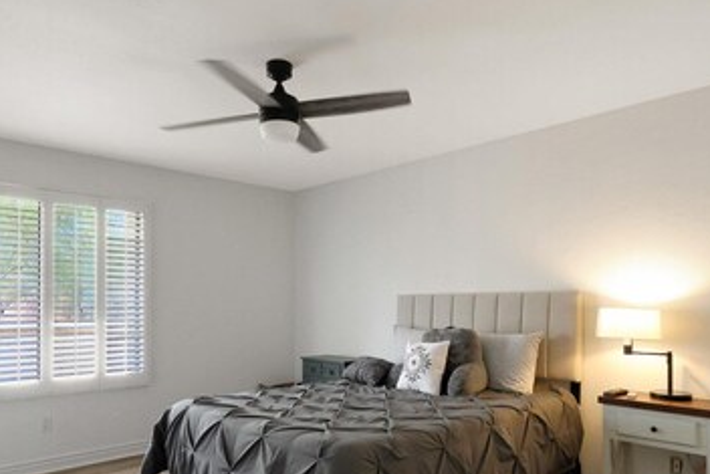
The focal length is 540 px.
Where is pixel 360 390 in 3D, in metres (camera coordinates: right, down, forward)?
(0.03, 1.06, 3.57)

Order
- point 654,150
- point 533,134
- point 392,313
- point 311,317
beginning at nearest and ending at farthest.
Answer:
point 654,150, point 533,134, point 392,313, point 311,317

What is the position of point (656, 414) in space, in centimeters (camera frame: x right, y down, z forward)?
(170, 101, 294)

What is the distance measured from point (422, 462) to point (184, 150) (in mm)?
3277

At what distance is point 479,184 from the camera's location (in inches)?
175

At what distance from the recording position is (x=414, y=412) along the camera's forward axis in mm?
2881

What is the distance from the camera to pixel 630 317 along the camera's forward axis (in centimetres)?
312

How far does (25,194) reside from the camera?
4266mm

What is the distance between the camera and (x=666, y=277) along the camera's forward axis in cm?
337

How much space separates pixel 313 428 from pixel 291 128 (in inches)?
58.3

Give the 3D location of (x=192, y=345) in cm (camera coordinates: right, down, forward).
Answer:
(-160, 109, 516)

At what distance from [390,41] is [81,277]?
3.30 m

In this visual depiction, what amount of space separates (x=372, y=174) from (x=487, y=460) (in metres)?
3.23

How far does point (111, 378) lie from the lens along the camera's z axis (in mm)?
4570

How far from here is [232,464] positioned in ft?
8.43

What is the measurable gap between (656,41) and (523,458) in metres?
2.28

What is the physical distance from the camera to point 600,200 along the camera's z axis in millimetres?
3730

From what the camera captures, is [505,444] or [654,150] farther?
[654,150]

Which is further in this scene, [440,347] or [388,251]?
[388,251]

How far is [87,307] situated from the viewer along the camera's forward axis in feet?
14.7

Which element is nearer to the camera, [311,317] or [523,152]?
[523,152]

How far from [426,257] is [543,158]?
1.28 metres

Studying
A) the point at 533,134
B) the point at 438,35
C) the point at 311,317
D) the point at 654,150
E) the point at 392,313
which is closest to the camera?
the point at 438,35
